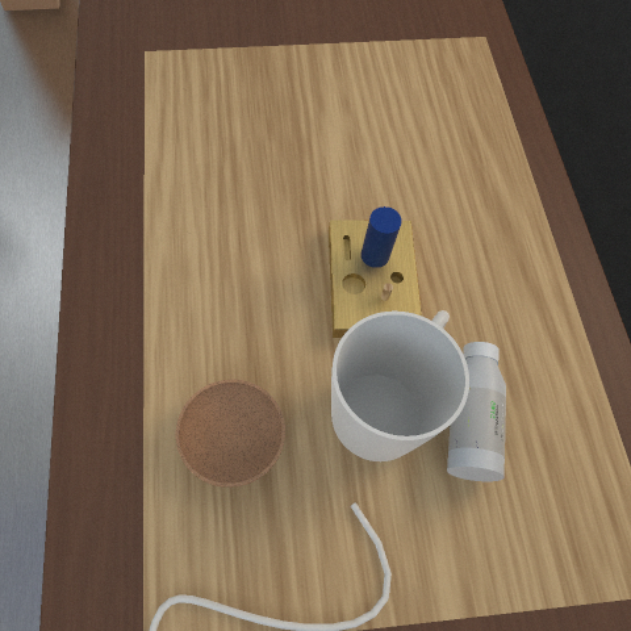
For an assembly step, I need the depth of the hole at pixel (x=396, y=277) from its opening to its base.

about 0.4 inches

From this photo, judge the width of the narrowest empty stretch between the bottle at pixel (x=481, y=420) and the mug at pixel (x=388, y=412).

about 0.7 inches

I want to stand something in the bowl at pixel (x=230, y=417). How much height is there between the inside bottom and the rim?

about 0.8 inches

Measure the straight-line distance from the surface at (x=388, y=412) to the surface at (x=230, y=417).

about 5.4 inches

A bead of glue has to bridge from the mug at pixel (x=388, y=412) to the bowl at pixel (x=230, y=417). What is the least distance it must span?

about 1.6 inches

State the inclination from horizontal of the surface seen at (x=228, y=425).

about 0°

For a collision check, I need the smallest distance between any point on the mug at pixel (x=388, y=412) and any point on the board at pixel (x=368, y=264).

about 0.7 inches

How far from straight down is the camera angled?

about 26°

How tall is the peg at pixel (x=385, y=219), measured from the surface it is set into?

about 2.3 inches

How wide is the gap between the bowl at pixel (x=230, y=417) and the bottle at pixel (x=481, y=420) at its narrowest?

about 5.3 inches

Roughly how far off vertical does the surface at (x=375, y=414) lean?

about 90°

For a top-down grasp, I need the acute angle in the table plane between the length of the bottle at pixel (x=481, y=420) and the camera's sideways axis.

about 81°

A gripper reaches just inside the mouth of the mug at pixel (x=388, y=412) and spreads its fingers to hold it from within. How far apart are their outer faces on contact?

about 3.6 inches

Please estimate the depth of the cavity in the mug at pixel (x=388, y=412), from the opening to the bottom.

about 4.1 inches

